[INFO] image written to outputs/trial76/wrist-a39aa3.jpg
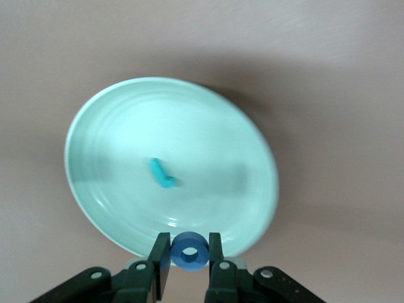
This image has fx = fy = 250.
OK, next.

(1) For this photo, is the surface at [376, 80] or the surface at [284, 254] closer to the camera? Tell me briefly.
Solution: The surface at [376, 80] sits closer.
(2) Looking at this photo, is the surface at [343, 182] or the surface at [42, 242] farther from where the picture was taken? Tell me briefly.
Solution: The surface at [42, 242], it's more distant.
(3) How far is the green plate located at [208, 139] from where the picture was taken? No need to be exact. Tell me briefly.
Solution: Roughly 22 centimeters.
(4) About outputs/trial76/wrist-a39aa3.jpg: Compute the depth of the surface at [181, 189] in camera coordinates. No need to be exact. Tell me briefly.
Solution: It's roughly 25 centimeters from the lens.
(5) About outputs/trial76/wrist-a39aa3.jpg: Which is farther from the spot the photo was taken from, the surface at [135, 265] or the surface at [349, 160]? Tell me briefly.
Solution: The surface at [349, 160] is the farther one.
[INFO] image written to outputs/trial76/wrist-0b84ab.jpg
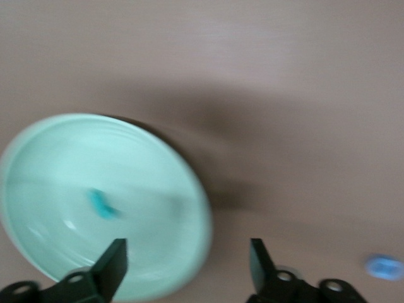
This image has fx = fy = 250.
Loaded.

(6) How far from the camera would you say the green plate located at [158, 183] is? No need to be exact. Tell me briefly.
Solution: Around 23 centimeters.
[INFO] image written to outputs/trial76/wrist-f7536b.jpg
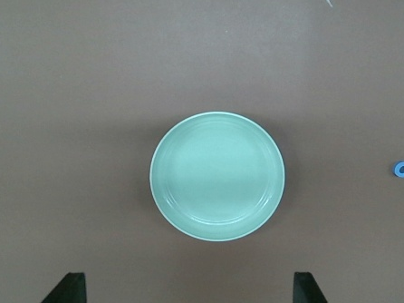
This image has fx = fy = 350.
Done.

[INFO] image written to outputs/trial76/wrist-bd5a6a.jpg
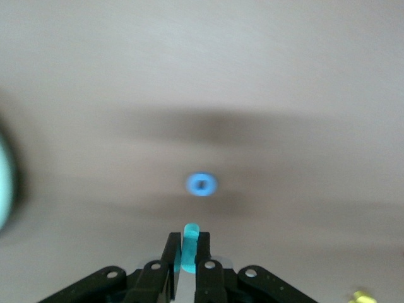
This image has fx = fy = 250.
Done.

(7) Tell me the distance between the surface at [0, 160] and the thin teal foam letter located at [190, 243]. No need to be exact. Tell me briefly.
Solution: I get 20 centimeters.
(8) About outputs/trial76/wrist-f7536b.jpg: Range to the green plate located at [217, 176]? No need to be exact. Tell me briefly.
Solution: Around 54 centimeters.
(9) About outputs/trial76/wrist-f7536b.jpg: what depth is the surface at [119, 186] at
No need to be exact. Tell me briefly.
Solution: Around 55 centimeters.
